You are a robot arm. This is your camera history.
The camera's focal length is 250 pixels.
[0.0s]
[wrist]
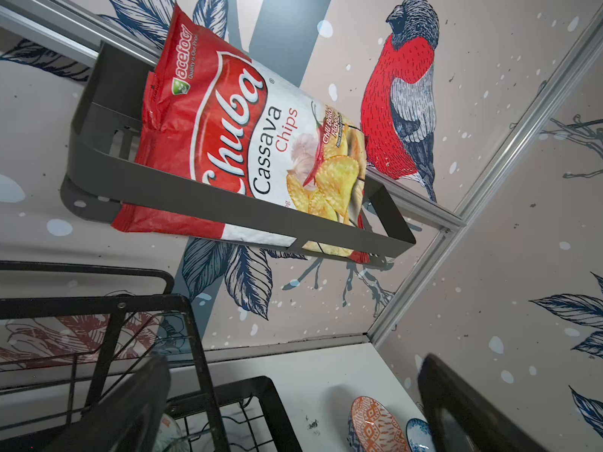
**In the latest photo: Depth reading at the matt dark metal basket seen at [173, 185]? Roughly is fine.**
17 cm

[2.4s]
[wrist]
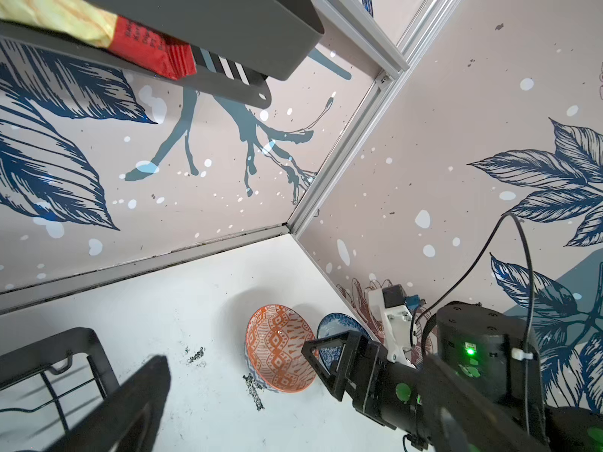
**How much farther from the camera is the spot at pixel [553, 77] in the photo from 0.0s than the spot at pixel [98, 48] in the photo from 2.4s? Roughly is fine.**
50 cm

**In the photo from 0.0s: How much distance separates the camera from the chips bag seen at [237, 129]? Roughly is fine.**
23 cm

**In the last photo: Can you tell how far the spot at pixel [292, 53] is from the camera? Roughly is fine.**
15 cm

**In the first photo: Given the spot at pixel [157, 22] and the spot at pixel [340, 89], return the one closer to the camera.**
The spot at pixel [157, 22]

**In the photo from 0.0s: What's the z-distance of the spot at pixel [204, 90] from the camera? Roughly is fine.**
21 cm

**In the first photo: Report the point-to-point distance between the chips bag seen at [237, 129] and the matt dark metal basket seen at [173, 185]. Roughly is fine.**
9 cm

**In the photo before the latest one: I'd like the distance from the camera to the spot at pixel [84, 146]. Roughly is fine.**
14 cm

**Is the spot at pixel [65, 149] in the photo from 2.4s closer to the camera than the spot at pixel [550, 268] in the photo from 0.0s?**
Yes

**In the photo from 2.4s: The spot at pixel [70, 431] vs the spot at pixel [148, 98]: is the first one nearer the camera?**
Yes

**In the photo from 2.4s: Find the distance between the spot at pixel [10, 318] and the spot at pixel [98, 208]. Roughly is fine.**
14 cm

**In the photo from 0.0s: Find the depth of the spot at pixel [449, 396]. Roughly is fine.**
8 cm

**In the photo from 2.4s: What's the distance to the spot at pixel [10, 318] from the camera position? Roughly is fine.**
27 cm

